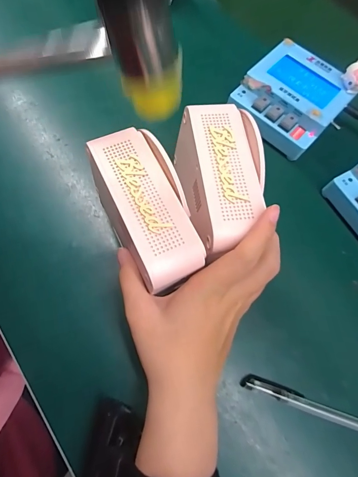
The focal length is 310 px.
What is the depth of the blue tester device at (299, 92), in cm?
35.3
